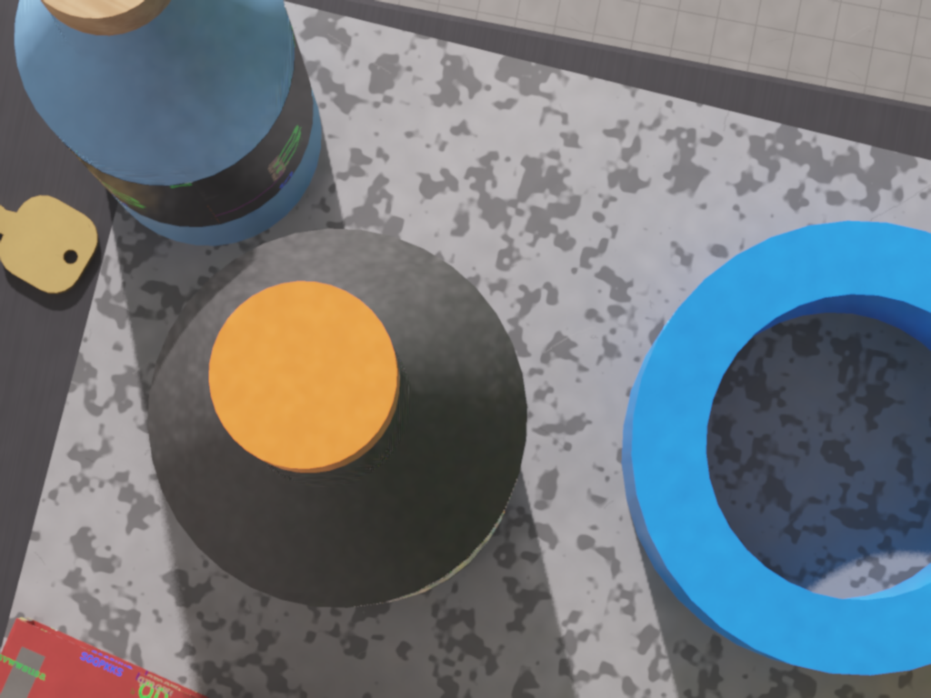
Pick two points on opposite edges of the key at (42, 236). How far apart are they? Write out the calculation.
Actual size ≈ 2.3 cm
Opposite edges: (20, 277), (62, 202)
Size in pixels = sqrt((62 - 20)^2 + (277 - 202)^2) = 86 px
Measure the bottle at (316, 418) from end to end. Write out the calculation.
Actual size ≈ 7.5 cm
Opposite edges: (148, 418), (526, 418)
Size in pixels = 526 - 148 = 378 px
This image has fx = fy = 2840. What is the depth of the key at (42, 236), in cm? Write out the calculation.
Depth = focal length * actual size / size in pixels = 2840 * 2.3 / 86 = 76.0 cm
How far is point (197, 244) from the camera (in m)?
0.755
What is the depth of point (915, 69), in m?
1.559
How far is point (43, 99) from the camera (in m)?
0.614
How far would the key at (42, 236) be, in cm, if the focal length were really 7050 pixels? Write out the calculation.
Depth = focal length * actual size / size in pixels = 7050 * 2.3 / 86 = 188.5 cm
